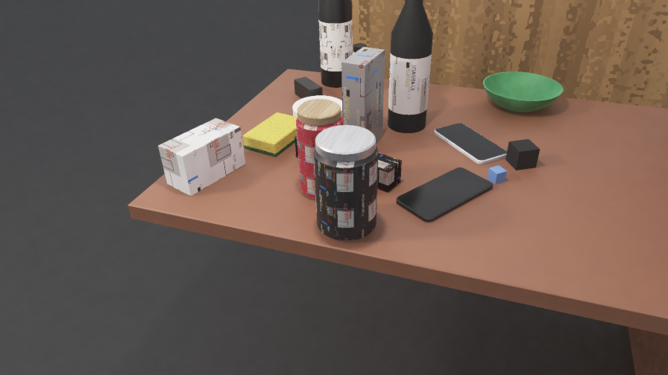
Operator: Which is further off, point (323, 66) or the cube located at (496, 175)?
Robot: point (323, 66)
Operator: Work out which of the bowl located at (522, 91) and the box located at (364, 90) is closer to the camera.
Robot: the box
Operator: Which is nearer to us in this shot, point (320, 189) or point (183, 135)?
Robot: point (320, 189)
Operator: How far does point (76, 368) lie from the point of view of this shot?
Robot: 132.1 centimetres
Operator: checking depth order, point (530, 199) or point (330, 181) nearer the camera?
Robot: point (330, 181)
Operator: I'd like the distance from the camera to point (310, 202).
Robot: 81.1 centimetres
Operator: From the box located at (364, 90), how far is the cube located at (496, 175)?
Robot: 26.0 centimetres
